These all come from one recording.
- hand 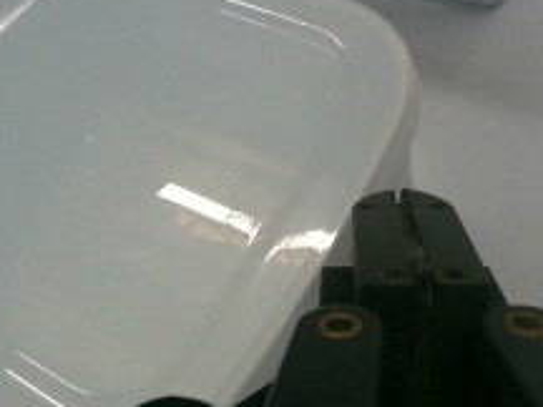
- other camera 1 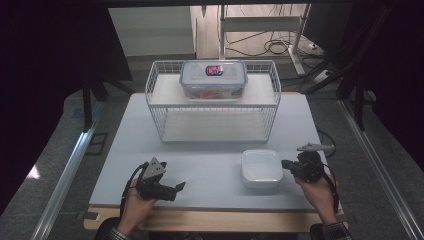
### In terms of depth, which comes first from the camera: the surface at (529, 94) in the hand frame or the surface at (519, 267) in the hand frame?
the surface at (519, 267) in the hand frame

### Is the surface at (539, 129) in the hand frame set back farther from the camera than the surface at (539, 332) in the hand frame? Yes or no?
yes

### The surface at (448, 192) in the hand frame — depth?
16.6 cm

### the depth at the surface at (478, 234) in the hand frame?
15.7 cm

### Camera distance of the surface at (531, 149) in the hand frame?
16.4 cm

